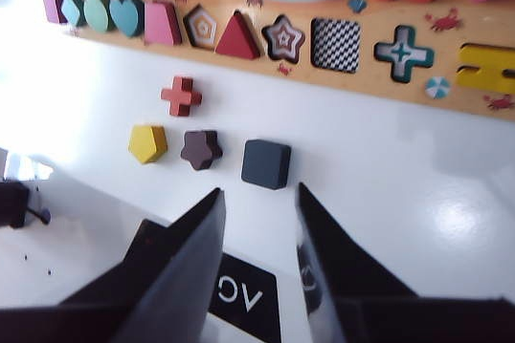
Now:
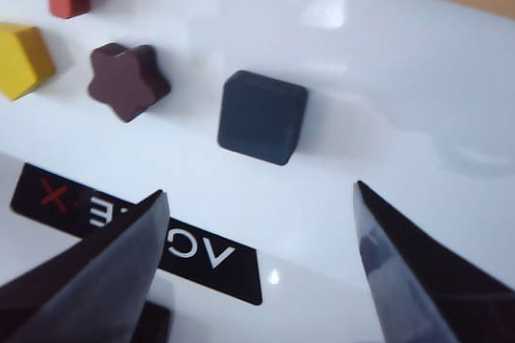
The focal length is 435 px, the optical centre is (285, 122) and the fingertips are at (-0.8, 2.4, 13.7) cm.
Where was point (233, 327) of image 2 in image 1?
out of view
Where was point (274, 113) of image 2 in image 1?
[269, 156]
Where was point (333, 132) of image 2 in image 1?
[304, 171]
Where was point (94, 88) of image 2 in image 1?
[183, 152]
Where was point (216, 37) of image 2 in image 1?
[245, 122]
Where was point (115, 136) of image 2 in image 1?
[190, 183]
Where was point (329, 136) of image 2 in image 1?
[301, 172]
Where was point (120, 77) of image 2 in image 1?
[196, 145]
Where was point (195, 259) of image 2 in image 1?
[236, 303]
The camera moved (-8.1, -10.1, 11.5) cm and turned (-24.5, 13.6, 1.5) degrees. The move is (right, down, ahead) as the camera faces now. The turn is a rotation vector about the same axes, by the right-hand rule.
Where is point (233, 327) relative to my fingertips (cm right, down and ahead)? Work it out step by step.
In image 1: out of view, so can't triangulate
Depth ~ 31.9 cm
Right of the camera = (x - centre x) * depth / focal length = (233 - 285) * 31.9 / 435 = -3.8 cm
Down from the camera = (y - centre y) * depth / focal length = (327 - 122) * 31.9 / 435 = 15.0 cm
From the fingertips = (right, down, depth) - fingertips = (-3.8, 15.0, 31.9) - (-0.8, 2.4, 13.7) = (-3.0, 12.6, 18.2) cm
Would the fingertips close on that exact spot? no
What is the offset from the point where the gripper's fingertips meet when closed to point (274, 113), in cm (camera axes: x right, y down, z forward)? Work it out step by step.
In image 1: (269, 156)
Lens distortion: small
Corrected for the turn = (269, 156) rotated by (24.5, -13.6, -1.5) degrees = (155, -38)
Shift in y = -38 - 113 = -151 px
Pixels from centre = -38 - 122 = -160 px
Depth = (focal length * move down - pixels from centre * move ahead) / shift = (435 * (-10.1) - (-160) * 11.5) / (-151) = (-4393.5 - (-1840)) / (-151) = -2553.5 / (-151) = 16.9 cm
Right of the camera = (x - centre x) * depth / focal length = (274 - 285) * 16.9 / 435 = -0.4 cm
Down from the camera = (y - centre y) * depth / focal length = (113 - 122) * 16.9 / 435 = -0.3 cm
From the fingertips = (right, down, depth) - fingertips = (-0.4, -0.3, 16.9) - (-0.8, 2.4, 13.7) = (0.4, -2.7, 3.2) cm
Would the fingertips close on that exact spot? no
